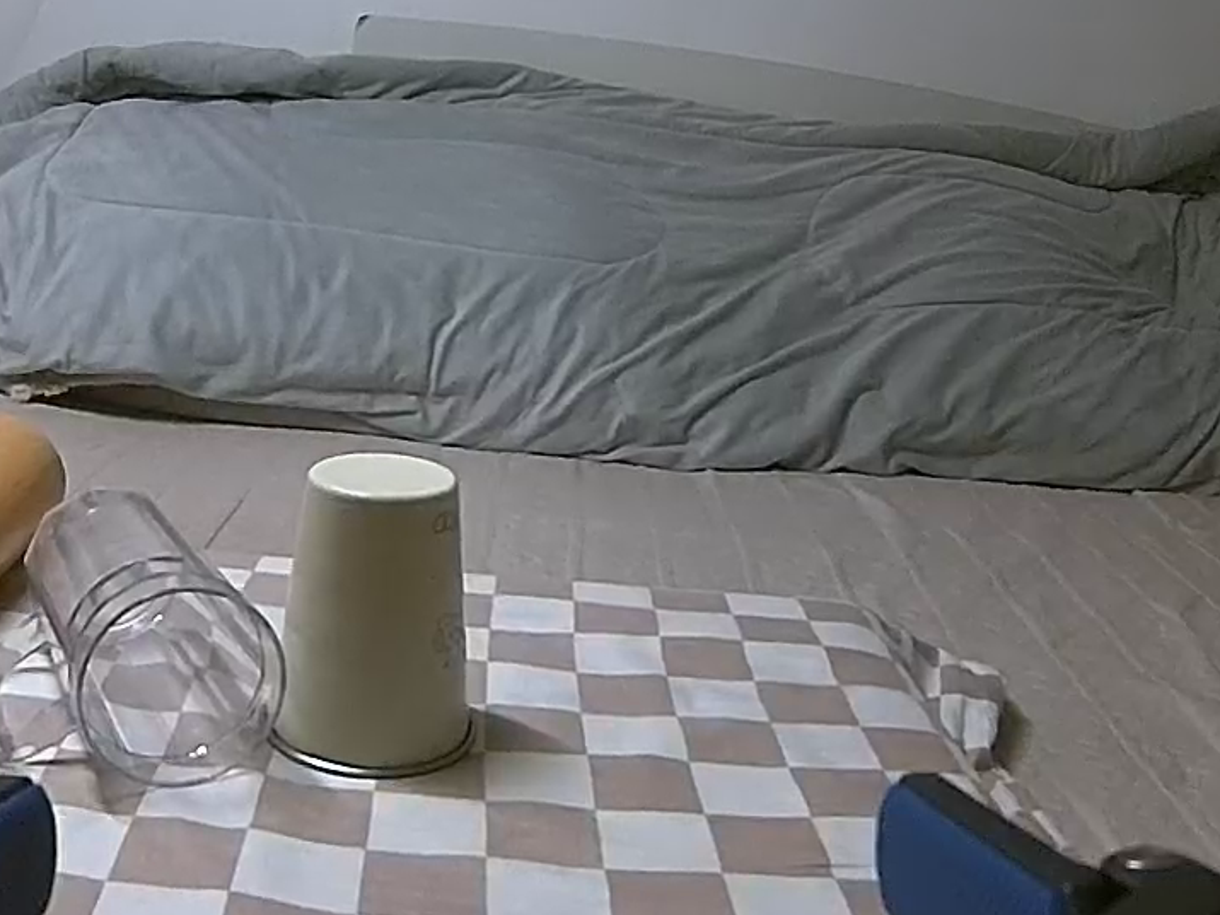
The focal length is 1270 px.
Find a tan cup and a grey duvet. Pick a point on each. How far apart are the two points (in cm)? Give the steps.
Tan cup: pixel (377, 598), depth ≈ 45.0 cm
Grey duvet: pixel (434, 251), depth ≈ 122.7 cm
Offset in the image plane ≈ 25.8 cm
Depth offset = 122.7 − 45.0 = 77.7 cm
Straight-line distance = √(offset in the image plane² + depth offset²) = √(25.8² + 77.7²) = 81.9 cm
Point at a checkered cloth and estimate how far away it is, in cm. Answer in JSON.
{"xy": [623, 914], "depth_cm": 38.3}
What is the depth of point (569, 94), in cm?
147.0
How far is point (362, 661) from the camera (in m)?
0.45
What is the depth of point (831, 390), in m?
1.22
